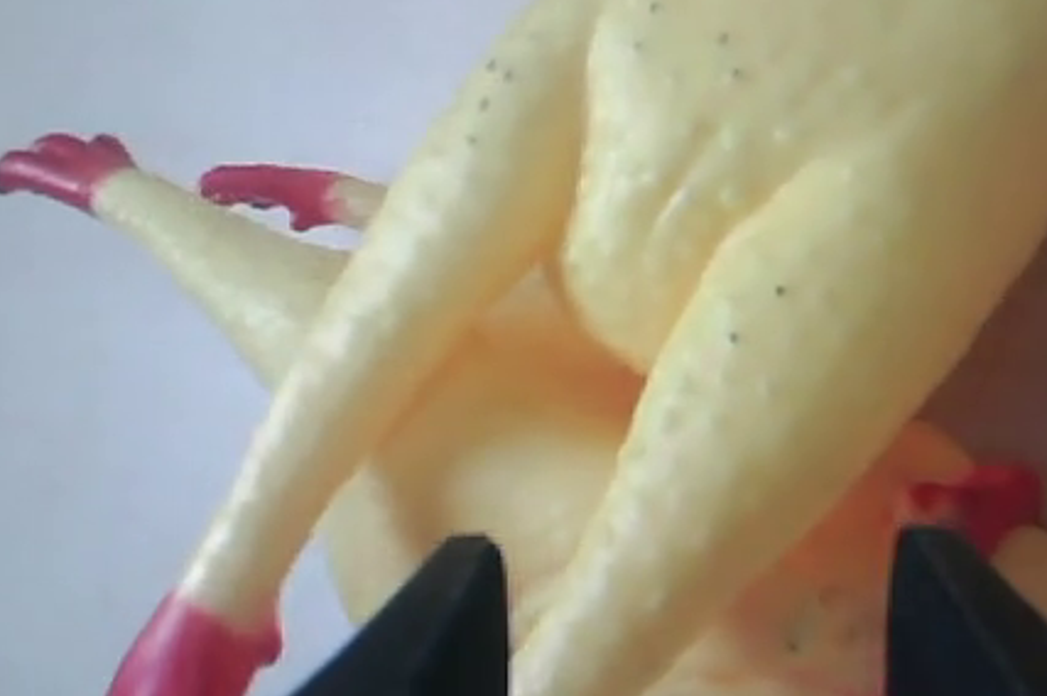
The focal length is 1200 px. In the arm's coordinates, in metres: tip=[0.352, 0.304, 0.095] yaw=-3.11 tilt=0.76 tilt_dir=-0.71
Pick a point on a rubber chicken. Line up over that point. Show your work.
Rubber chicken: at (780, 138)
Where the gripper would land: (883, 600)
Error right in the picture ≈ -0.007 m
Error up in the picture ≈ 0.057 m
Picture right, in the arm's axes = (cos(yaw), sin(yaw)) = (cos(-3.11), sin(-3.11)) = (-1.000, -0.032)
Picture up, in the arm's axes = (-sin(yaw), cos(yaw)) = (0.032, -1.000)
Move = error right * picture right + error up * picture up = -0.007 * (-1.000, -0.032) + 0.057 * (0.032, -1.000) = (0.009, -0.057) m
Goal = tip + move = (0.352, 0.304) + (0.009, -0.057) = (0.361, 0.247) m
Length of the move = sqrt(0.009^2 + (-0.057)^2) = 0.058 m
Lined up to begin with (within 0.02 m)? 0.058 >= 0.02, so no
